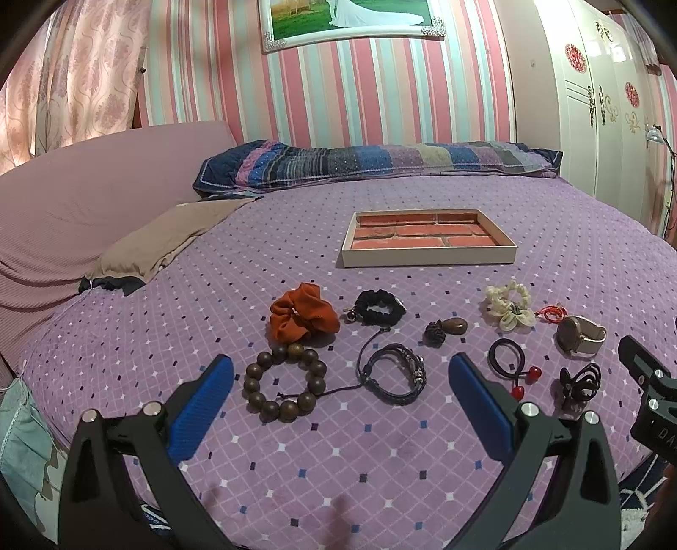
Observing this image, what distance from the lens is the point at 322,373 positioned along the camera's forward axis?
10.43 inches

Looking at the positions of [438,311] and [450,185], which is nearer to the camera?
[438,311]

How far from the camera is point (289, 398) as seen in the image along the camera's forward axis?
0.825ft

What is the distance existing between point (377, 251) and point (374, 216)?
23.7 centimetres

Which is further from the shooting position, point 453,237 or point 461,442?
point 453,237

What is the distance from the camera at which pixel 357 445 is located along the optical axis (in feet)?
0.670

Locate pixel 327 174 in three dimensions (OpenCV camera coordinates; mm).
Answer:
(-59, -526, 1259)

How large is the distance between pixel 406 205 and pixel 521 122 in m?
1.668

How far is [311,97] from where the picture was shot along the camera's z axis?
1.595 metres

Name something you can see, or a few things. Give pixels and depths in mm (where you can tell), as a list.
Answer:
- shallow tray [427, 255]: 440 mm
- patchwork pillow [372, 162]: 1232 mm
- orange scrunchie [302, 312]: 302 mm
- tan cloth [169, 237]: 731 mm
- black braided bracelet [377, 307]
- purple bedspread [338, 444]: 208 mm

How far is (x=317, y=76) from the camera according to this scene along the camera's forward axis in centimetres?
150.0

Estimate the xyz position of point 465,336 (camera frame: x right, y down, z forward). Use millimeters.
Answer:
(157, 73, 291)

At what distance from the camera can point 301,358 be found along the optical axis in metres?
0.284

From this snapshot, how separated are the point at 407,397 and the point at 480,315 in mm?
165

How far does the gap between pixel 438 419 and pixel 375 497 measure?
3.79 inches

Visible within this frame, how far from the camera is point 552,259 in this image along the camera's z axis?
410 mm

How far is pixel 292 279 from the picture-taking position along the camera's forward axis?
45.5cm
